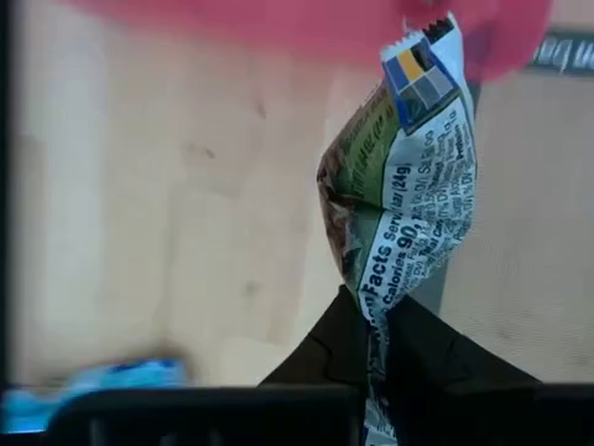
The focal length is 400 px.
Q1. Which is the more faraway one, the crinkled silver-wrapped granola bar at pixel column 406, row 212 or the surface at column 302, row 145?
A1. My answer is the surface at column 302, row 145.

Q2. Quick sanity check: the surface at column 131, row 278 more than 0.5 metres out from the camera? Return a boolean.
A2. false

